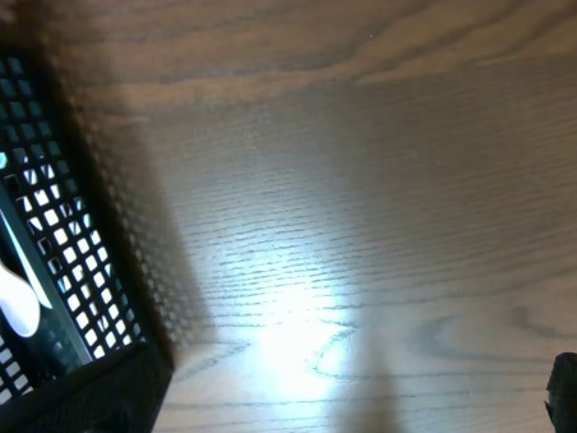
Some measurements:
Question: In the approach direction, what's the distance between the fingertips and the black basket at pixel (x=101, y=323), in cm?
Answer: ~13.9 cm

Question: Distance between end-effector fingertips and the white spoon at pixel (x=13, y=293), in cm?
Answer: ~32.1 cm

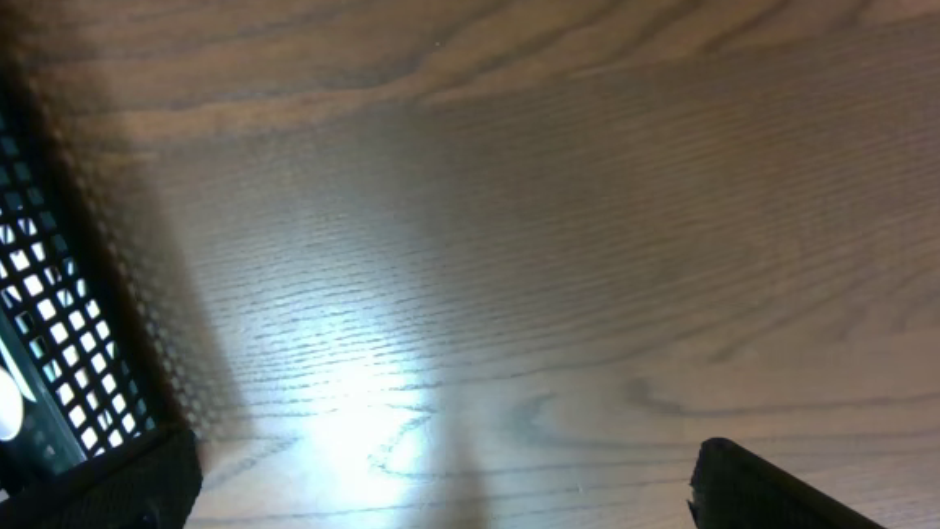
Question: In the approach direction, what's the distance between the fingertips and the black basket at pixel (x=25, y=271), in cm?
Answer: ~13.9 cm

